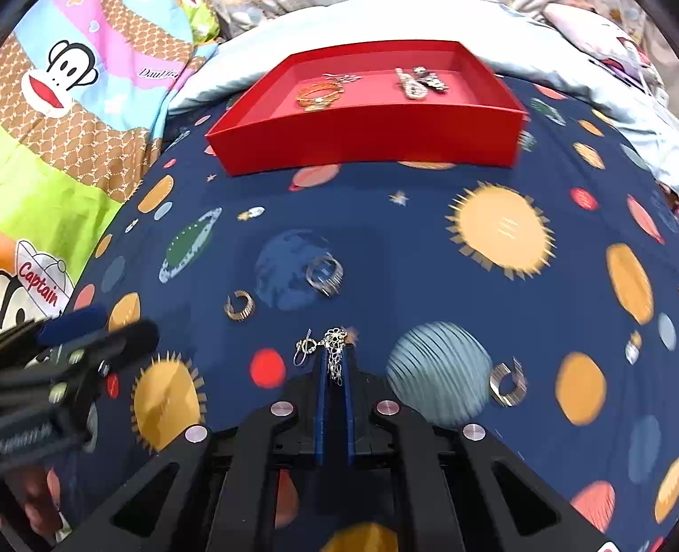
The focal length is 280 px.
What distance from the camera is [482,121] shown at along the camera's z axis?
0.141 m

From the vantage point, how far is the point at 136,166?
0.333 metres

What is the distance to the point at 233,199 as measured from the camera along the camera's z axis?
209 mm

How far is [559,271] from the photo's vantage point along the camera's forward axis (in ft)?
0.404

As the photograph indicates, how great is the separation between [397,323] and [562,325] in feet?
0.302

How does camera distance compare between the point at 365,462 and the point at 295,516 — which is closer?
the point at 365,462

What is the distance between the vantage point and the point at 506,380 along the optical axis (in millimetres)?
105

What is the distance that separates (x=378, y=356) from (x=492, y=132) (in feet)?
0.524

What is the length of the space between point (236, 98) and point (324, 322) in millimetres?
425

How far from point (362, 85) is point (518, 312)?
0.309 m

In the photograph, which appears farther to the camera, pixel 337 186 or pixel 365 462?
pixel 337 186

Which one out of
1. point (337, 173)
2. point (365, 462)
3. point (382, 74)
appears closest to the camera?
point (365, 462)

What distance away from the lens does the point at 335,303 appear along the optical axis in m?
0.145

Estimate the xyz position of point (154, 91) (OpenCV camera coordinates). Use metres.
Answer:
(-0.378, -0.386, 0.379)

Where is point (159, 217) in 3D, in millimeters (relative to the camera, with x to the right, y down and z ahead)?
(-180, -61, 231)

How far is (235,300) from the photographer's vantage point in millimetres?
159

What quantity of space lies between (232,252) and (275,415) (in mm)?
134

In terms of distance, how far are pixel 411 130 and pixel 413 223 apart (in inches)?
2.59

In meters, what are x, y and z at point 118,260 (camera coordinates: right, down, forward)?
(-0.226, -0.018, 0.216)

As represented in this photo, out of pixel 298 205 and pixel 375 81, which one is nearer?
pixel 298 205

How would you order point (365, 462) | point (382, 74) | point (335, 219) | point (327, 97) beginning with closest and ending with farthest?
1. point (365, 462)
2. point (335, 219)
3. point (327, 97)
4. point (382, 74)

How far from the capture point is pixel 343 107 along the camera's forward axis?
156 mm

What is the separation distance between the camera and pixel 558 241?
13.2cm
